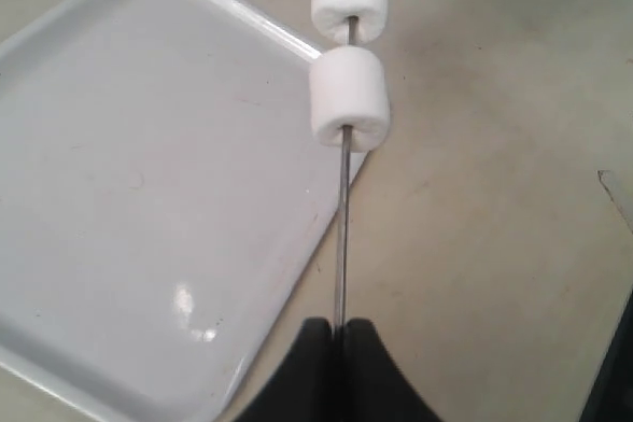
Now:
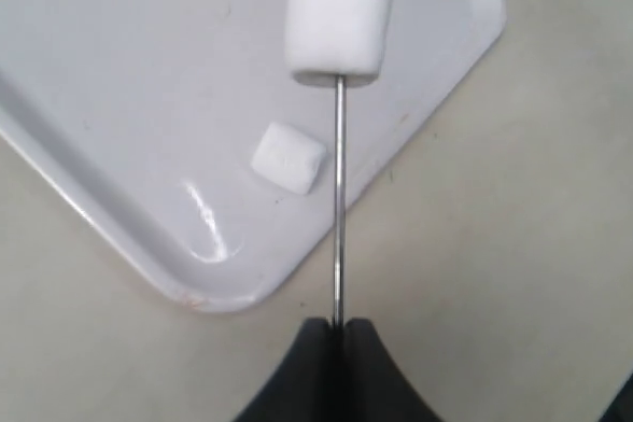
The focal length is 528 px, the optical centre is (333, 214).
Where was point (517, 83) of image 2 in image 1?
[413, 152]
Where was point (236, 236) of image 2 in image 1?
[185, 366]
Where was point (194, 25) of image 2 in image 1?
[113, 201]
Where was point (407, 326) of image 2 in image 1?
hidden
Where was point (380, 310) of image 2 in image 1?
hidden
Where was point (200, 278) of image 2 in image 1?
[159, 413]
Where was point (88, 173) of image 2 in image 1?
[46, 353]
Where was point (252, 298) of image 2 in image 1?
[208, 417]
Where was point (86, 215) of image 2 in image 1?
[49, 390]
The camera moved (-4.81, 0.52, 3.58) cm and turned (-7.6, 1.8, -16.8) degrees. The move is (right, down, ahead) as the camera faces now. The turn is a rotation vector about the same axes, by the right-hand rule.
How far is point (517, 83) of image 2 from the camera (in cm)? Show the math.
In image 1: (413, 152)
Lens distortion: small
Without the rotation = (413, 152) rotated by (7.6, -1.8, 16.8) degrees = (423, 105)
Shift in x = 423 - 517 = -94 px
Pixels from centre = 423 - 333 = 90 px
Depth = (focal length * move right - pixels from centre * move ahead) / shift = (528 * (-4.81) - 90 * 3.58) / (-94) = (-2539.68 - 322.2) / (-94) = -2861.88 / (-94) = 30.4 cm
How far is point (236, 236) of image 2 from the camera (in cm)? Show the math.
In image 1: (185, 366)
Lens distortion: small
Without the rotation = (185, 366) rotated by (7.6, -1.8, 16.8) degrees = (144, 244)
Shift in x = 144 - 236 = -92 px
Pixels from centre = 144 - 333 = -189 px
Depth = (focal length * move right - pixels from centre * move ahead) / shift = (528 * (-4.81) - (-189) * 3.58) / (-92) = (-2539.68 - (-676.62)) / (-92) = -1863.06 / (-92) = 20.3 cm
